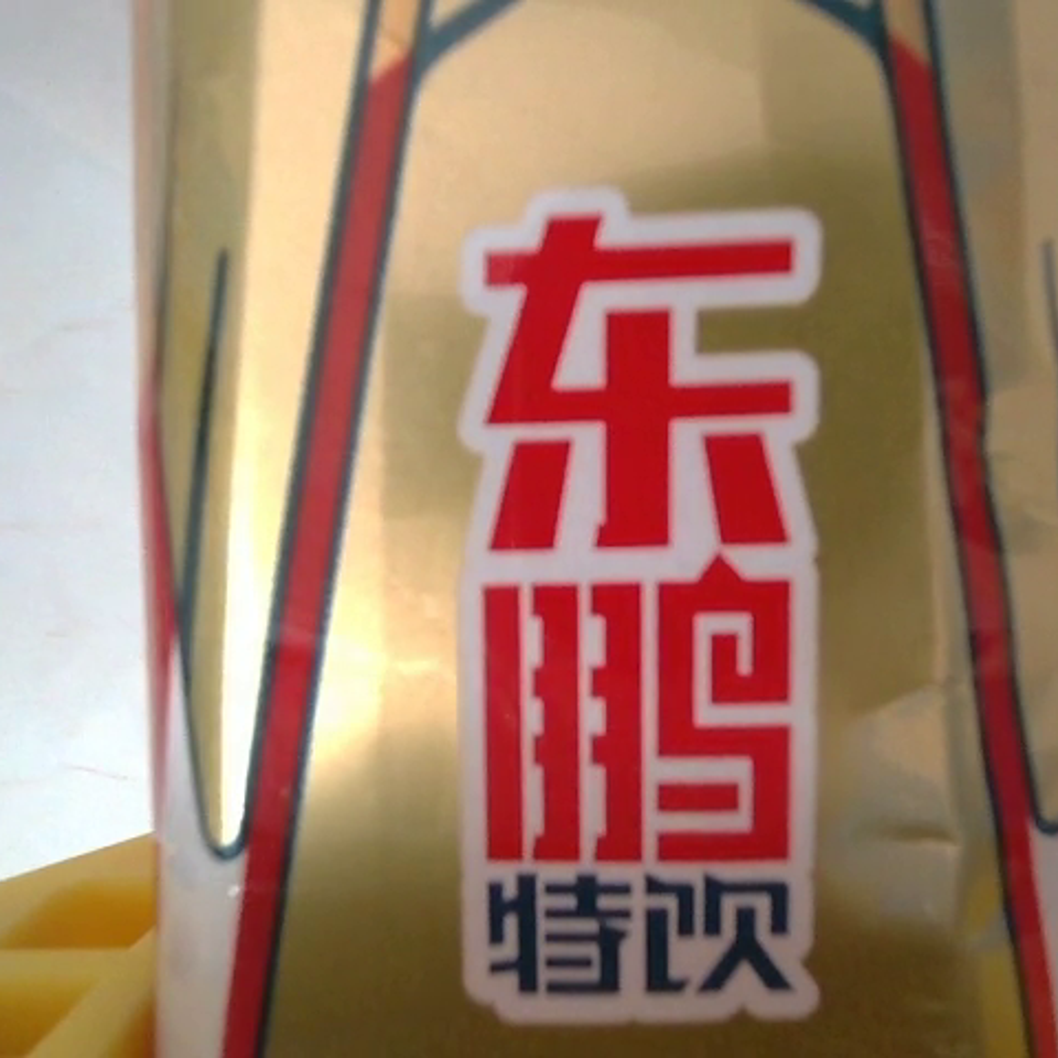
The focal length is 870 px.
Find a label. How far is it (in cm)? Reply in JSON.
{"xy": [640, 583], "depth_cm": 5.0}
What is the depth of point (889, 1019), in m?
0.04
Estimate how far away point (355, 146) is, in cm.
5.1
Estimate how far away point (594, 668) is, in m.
0.05
